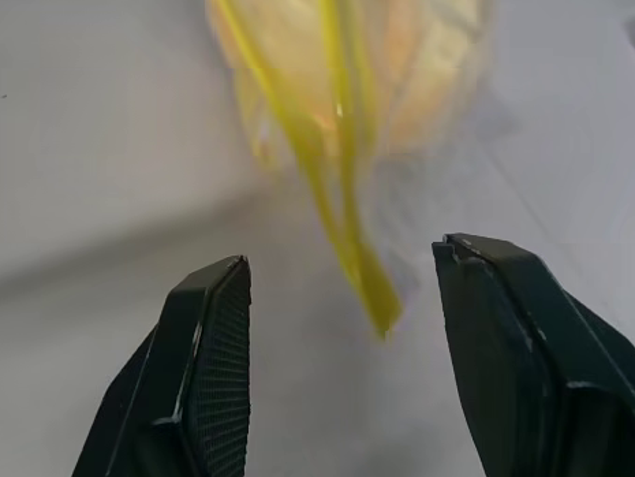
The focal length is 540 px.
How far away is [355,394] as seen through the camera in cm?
9.7

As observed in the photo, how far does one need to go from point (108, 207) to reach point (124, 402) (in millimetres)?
102

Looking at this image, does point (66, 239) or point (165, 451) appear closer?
point (165, 451)

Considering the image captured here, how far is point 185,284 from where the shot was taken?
0.081m

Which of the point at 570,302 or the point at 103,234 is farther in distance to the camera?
the point at 103,234

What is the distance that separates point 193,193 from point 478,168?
0.117m

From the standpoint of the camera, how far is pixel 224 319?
81mm

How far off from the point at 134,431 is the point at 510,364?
46 millimetres

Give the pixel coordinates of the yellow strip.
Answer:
[372, 290]

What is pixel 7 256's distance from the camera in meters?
0.138

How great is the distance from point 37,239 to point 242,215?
2.28 inches

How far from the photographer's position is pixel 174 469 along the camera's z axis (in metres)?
0.063

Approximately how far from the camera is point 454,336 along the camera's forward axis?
0.094 m

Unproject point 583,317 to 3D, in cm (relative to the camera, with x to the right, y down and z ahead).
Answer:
(3.3, 1.0, 6.7)

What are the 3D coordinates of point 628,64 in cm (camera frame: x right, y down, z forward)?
(18.8, -10.5, 32.2)

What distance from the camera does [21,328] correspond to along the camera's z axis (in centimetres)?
13.0

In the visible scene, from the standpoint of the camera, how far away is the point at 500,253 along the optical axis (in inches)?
3.12
